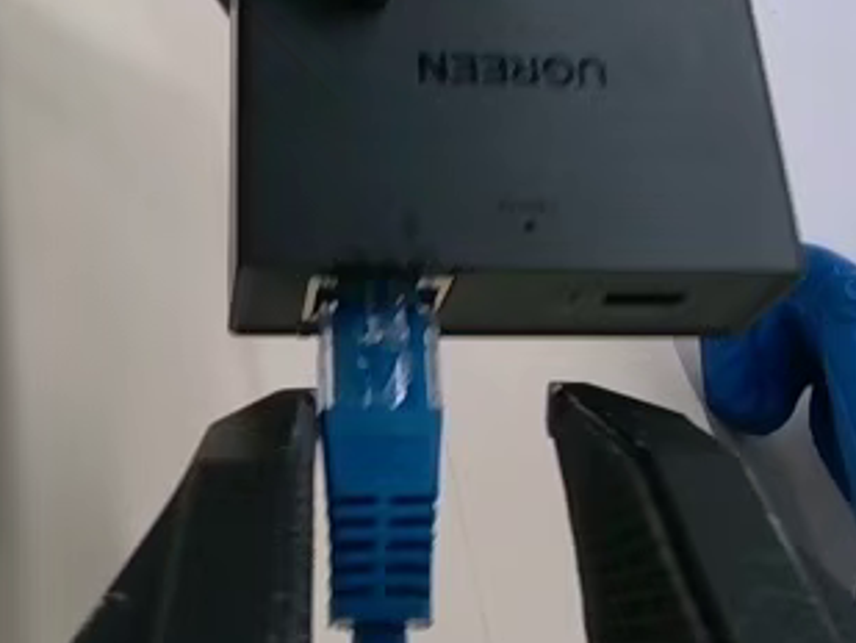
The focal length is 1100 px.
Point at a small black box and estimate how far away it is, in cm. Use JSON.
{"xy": [541, 131], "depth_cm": 11.4}
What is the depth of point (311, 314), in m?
0.111
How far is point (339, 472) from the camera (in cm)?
10.4
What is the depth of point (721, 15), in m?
0.120
